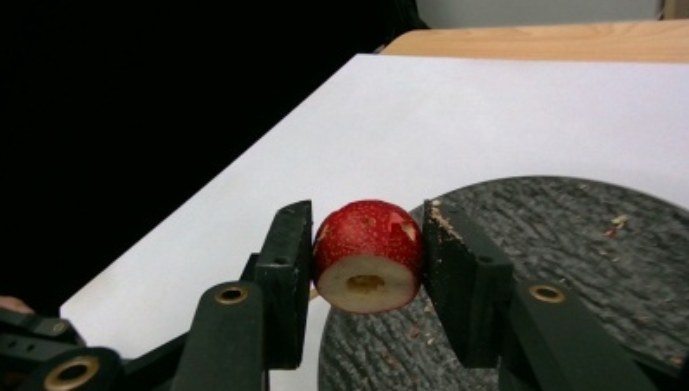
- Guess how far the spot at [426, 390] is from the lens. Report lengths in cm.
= 19.1
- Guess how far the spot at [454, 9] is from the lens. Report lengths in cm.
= 132.0
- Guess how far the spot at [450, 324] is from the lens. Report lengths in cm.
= 8.3
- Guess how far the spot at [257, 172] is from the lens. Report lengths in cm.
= 45.2
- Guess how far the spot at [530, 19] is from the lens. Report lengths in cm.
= 122.2
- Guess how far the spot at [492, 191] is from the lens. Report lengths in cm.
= 24.4
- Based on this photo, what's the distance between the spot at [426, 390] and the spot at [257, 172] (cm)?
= 32.7
